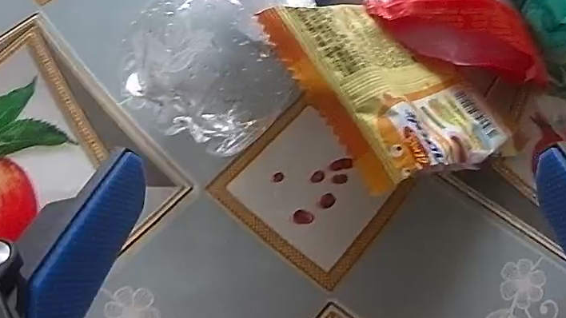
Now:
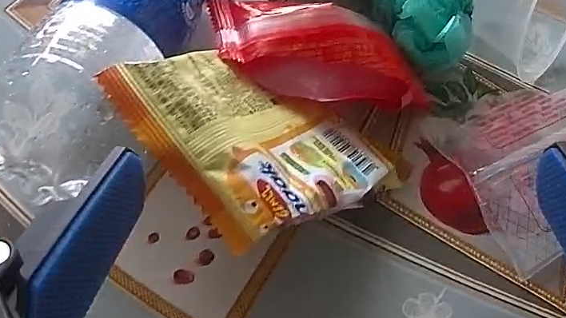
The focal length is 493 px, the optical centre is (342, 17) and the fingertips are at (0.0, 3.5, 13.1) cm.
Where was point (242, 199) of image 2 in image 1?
[388, 143]
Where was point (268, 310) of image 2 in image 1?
[379, 257]
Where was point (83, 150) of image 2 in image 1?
[236, 84]
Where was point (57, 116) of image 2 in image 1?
[193, 53]
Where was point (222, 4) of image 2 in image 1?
out of view
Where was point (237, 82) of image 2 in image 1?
[382, 37]
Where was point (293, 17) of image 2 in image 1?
out of view
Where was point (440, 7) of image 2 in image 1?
out of view
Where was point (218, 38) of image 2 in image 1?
out of view
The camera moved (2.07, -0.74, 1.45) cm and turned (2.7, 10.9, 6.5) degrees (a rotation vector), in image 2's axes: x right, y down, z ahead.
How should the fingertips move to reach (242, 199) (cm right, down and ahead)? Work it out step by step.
In image 1: (388, 143)
Lens distortion: too large to triangulate
Estimated depth ~ 14.1 cm
Right of the camera ~ -3.1 cm
Down from the camera ~ 5.6 cm
From the fingertips = (right, down, depth) - fingertips = (-3.1, 5.6, 14.1) - (0.0, 3.5, 13.1) = (-3.1, 2.1, 1.0) cm
Would closing now pinch that exact spot? no
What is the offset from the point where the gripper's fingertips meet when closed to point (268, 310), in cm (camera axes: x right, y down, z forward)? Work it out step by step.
In image 1: (379, 257)
Lens distortion: too large to triangulate
Estimated depth ~ 16.5 cm
Right of the camera ~ -2.9 cm
Down from the camera ~ 11.4 cm
From the fingertips = (right, down, depth) - fingertips = (-2.9, 11.4, 16.5) - (0.0, 3.5, 13.1) = (-2.9, 7.9, 3.4) cm
Would closing now pinch that exact spot? no
